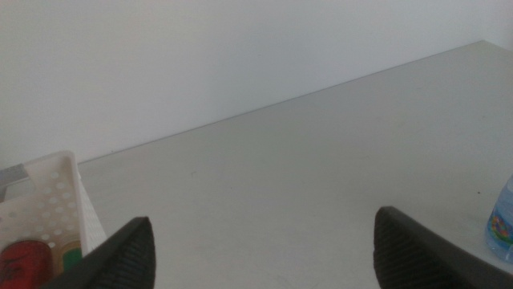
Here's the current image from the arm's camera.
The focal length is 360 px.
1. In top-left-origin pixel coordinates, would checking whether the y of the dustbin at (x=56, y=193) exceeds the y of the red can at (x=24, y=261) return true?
no
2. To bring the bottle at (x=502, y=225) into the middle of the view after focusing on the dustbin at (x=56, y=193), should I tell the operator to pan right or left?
right
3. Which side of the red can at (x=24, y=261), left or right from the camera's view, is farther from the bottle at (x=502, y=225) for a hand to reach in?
left
